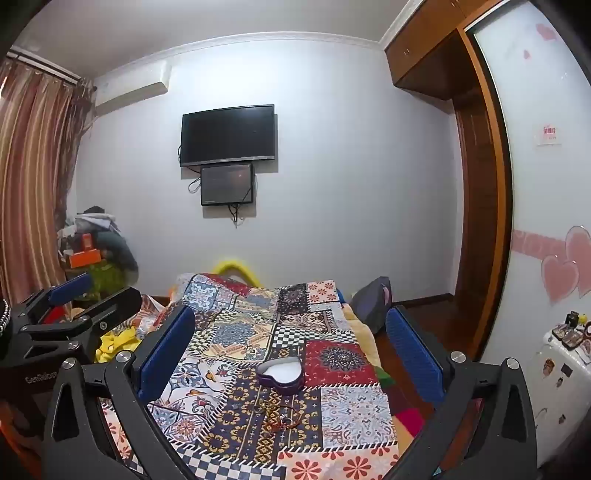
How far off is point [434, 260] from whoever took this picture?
I'd estimate 71.3 inches.
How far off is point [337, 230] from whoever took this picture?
I'd estimate 67.5 inches.
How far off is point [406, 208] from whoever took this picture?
I'd estimate 67.3 inches.
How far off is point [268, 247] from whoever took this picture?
I'd estimate 67.6 inches.
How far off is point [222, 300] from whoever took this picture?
I'd estimate 34.5 inches.
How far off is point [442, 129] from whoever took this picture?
I'd estimate 62.9 inches.
